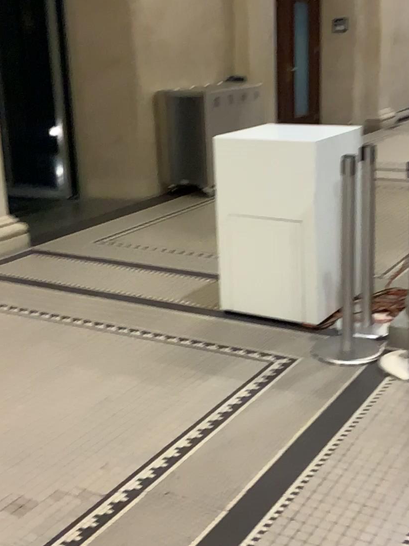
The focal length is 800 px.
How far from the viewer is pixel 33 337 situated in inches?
164

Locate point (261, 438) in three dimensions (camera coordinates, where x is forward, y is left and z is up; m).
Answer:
(3.06, -0.22, -0.63)

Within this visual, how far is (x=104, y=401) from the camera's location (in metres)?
3.43

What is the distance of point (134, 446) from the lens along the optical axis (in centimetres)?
305

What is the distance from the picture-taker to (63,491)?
2.78 m

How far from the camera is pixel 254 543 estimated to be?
2.46 metres

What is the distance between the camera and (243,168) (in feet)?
13.8

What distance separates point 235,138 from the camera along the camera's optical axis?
4.19 m

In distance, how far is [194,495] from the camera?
2.73 metres

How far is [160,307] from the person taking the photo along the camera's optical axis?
452 cm

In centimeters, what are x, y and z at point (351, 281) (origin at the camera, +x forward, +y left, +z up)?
(428, -79, -4)

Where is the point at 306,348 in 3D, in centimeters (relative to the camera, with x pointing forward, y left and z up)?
(389, -50, -37)
